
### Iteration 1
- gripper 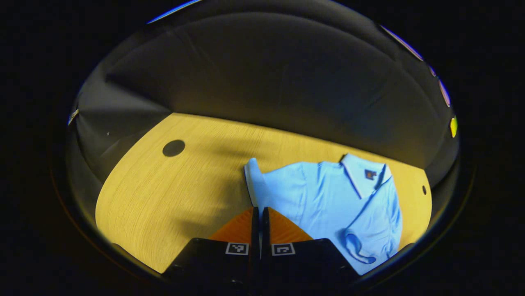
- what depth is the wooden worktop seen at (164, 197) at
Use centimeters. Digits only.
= 17
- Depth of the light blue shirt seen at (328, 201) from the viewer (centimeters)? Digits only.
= 21
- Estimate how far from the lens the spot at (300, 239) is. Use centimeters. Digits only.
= 7
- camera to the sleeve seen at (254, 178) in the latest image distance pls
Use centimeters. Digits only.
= 20
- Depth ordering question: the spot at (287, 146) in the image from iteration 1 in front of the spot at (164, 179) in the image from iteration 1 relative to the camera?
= no

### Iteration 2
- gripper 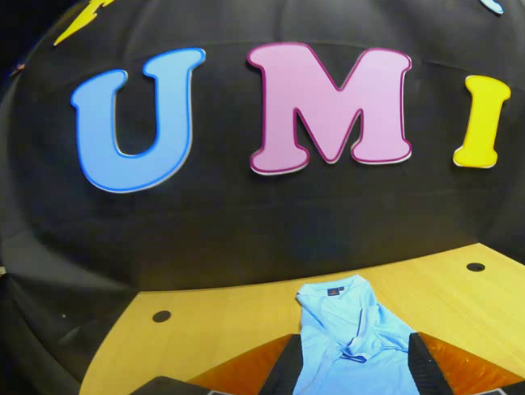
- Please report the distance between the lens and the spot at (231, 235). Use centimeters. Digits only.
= 58
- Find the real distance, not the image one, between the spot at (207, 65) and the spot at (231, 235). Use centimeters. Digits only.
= 41
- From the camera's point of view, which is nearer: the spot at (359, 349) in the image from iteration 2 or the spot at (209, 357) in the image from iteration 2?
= spot at (359, 349) in the image from iteration 2

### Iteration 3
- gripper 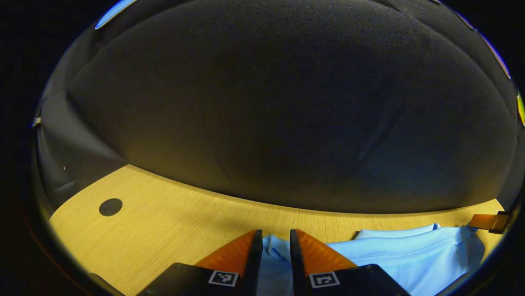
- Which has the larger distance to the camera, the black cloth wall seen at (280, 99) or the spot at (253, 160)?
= spot at (253, 160)

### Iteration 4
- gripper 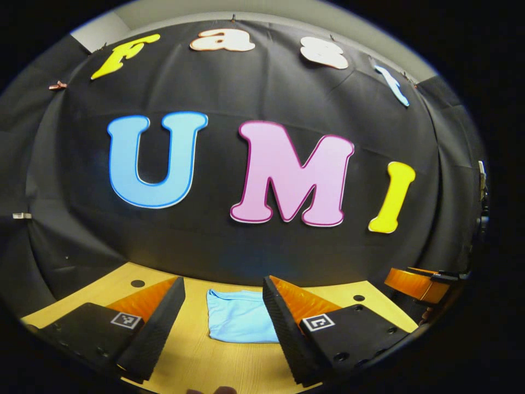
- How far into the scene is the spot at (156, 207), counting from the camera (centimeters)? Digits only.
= 44
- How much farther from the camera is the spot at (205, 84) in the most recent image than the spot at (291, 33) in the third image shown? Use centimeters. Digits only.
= 31
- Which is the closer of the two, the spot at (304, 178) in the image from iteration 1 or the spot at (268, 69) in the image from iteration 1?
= spot at (268, 69) in the image from iteration 1
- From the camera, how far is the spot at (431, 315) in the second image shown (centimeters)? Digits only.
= 37
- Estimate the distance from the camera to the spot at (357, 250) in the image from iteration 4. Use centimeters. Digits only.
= 57
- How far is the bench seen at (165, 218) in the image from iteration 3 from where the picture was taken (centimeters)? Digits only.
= 21
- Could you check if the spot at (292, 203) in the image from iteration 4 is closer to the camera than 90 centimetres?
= yes
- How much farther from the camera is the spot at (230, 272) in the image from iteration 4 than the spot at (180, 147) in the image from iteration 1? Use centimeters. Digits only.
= 27
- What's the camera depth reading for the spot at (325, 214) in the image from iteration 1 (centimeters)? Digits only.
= 19
